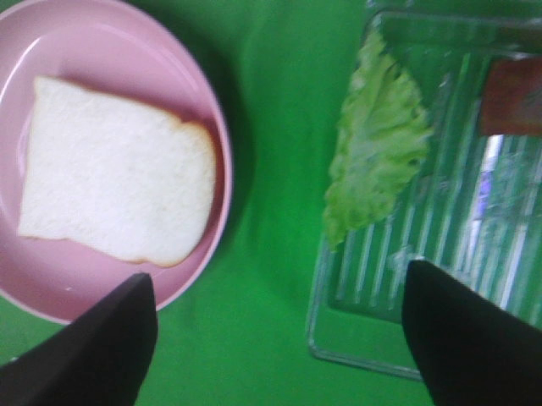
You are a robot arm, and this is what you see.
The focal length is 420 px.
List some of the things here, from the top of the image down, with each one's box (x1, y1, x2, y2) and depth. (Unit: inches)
- pink plate: [0, 0, 232, 323]; 10.7 in
- clear plastic tray: [308, 11, 542, 379]; 10.3 in
- green lettuce leaf: [324, 30, 433, 250]; 10.0 in
- white bread slice: [18, 76, 216, 266]; 10.3 in

